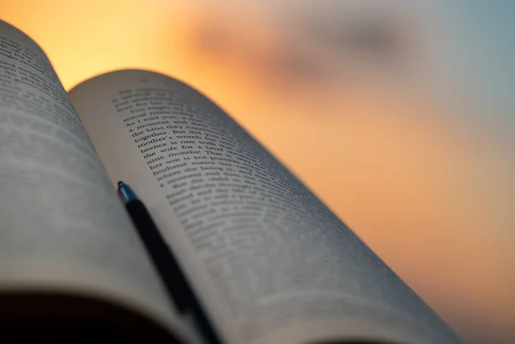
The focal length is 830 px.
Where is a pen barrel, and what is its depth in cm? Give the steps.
Position in the image: (160, 254)
Edge pixels: (132, 199), (188, 307)
Span in pixels = sqrt((188 - 132)**2 + (307 - 199)**2) = 122 px
Actual span ~ 5.5 cm
Depth = focal length * actual span / span in pixels = 830 * 5.5 / 122 = 37.4 cm
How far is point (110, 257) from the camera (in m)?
0.35
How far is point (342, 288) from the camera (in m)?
0.38
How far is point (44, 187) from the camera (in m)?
0.37
